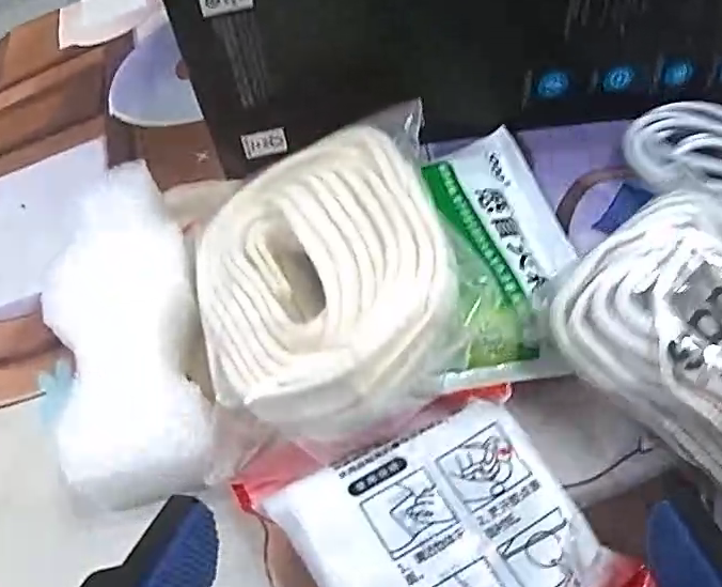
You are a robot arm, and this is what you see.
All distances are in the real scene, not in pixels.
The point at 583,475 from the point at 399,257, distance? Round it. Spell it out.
Six centimetres.

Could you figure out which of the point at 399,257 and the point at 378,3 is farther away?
The point at 378,3.

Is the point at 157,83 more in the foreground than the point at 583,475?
No.

